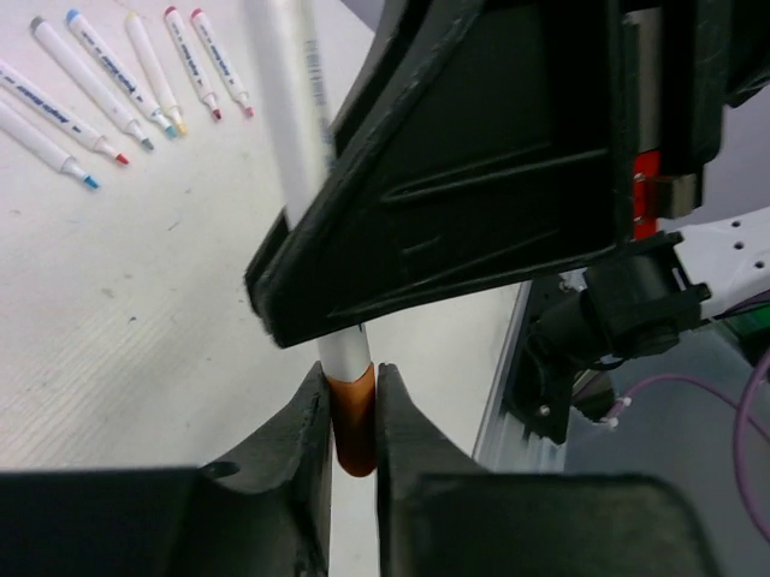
lateral correction for the white barrel at (289, 108): Left
the white barrel at (289, 108) along-axis offset from fingertips: 6 millimeters
camera range to the orange pen cap at (354, 415): 117 millimeters
